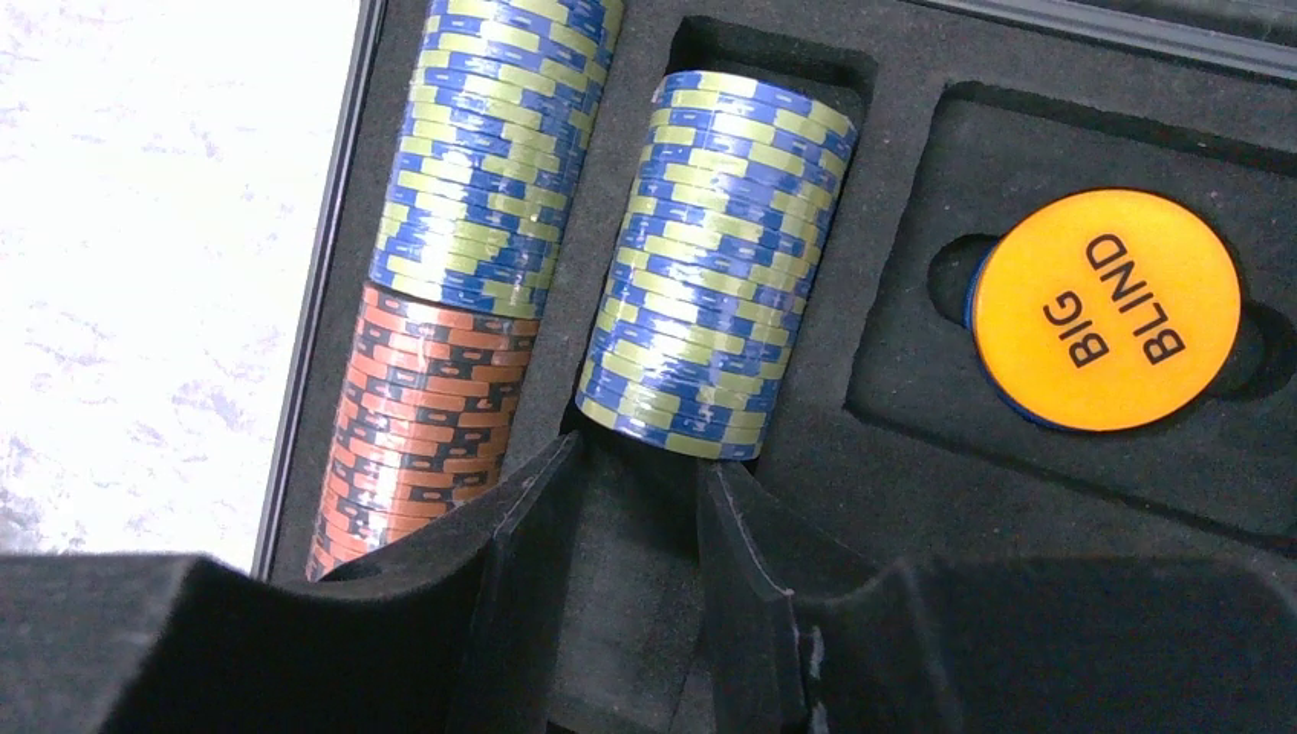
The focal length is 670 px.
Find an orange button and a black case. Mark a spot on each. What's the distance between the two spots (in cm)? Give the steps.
Orange button: pixel (1105, 302), depth ~ 13.2 cm
Black case: pixel (1019, 103), depth ~ 12.7 cm
Difference in the image plane ~ 4.3 cm
Depth difference = 13.2 - 12.7 = 0.5 cm
Straight-line distance = sqrt(difference in the image plane**2 + depth difference**2) = sqrt(4.3**2 + 0.5**2) = 4.3 cm
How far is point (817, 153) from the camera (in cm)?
11.9
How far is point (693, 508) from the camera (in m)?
0.151
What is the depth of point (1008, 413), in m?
0.137
